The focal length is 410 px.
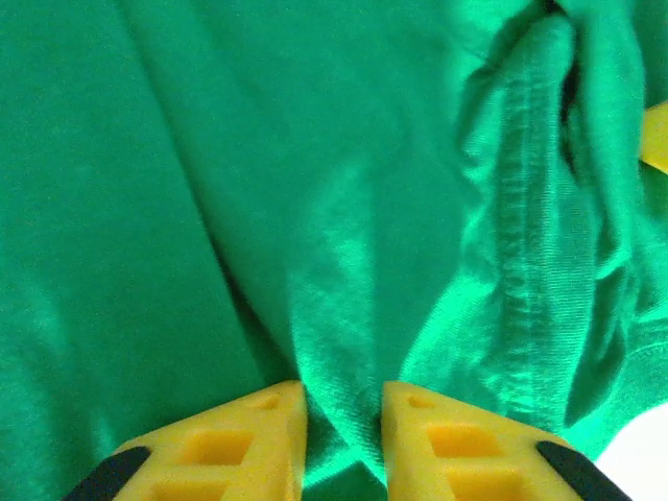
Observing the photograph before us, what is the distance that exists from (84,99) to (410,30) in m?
0.079

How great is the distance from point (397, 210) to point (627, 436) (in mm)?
126

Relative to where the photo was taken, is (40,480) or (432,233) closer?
(40,480)

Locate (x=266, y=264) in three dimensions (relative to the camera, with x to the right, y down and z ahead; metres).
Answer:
(-0.014, 0.003, 0.084)

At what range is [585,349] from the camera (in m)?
0.118

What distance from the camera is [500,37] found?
0.116 m

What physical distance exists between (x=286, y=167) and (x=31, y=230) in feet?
0.160

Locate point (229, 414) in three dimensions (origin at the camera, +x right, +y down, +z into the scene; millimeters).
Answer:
(-19, 30, 74)

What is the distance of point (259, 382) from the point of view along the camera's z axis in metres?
0.083

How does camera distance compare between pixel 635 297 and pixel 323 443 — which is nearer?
pixel 323 443

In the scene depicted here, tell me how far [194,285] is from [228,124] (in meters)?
0.034

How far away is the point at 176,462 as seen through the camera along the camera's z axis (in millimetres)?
61

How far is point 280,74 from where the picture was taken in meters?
0.092

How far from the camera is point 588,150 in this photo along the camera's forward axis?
0.121m

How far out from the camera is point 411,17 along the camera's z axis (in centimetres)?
10.7

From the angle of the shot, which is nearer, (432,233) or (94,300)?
(94,300)

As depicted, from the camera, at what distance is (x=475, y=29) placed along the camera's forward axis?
0.114 m
